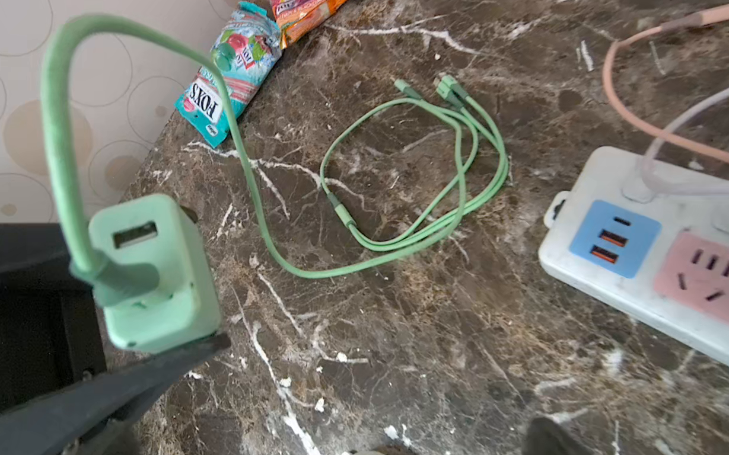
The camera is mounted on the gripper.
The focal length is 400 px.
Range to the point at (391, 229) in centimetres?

about 34.0 cm

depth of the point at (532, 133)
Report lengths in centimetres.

about 30.9 cm

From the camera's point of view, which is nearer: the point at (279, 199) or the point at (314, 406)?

the point at (314, 406)

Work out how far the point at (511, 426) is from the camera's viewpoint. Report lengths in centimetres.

about 26.2 cm

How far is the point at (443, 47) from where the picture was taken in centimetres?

about 37.0 cm

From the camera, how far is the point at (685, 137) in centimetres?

about 26.4 cm

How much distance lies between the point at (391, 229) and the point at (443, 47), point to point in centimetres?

about 16.7 cm

